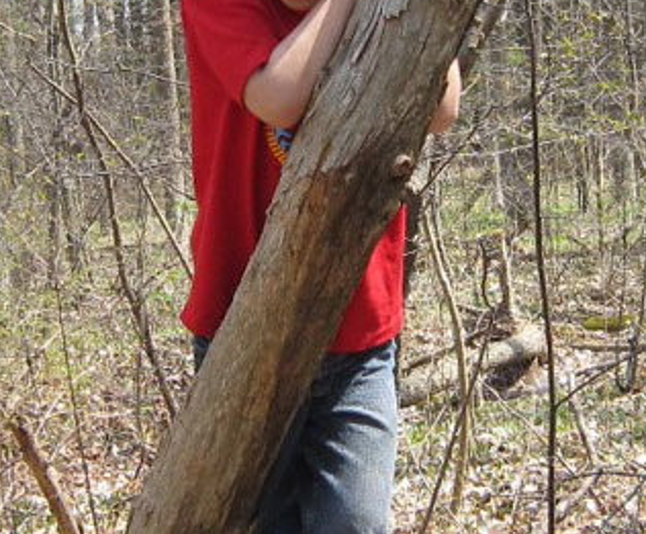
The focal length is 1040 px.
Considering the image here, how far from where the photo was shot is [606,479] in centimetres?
567

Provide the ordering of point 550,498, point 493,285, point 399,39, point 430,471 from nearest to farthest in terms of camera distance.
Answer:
point 399,39
point 550,498
point 430,471
point 493,285

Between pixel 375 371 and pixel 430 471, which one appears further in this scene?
pixel 430 471

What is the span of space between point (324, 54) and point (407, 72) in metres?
0.16

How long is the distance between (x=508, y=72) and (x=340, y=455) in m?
5.22

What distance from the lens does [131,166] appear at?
12.2 feet

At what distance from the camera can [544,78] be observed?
5847 mm

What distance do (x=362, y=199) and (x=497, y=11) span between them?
5.64 feet

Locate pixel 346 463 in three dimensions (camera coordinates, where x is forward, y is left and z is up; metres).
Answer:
(1.91, -0.04, -0.36)

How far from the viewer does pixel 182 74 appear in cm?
1355

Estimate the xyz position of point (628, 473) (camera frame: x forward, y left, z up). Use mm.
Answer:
(3870, -1126, -760)

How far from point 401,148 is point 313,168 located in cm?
14

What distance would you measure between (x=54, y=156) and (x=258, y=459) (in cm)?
539

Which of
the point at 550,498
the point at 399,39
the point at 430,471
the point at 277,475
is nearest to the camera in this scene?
the point at 399,39

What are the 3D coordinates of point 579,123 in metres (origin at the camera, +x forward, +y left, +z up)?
(7.02, -1.73, 0.96)

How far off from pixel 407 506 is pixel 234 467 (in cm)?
346

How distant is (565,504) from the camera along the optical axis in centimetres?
511

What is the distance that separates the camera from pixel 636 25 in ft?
26.2

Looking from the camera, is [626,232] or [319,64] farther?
[626,232]

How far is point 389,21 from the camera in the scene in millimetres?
1643

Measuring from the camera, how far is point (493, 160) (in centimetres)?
737

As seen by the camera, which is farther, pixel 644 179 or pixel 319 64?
pixel 644 179

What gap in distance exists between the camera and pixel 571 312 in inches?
390
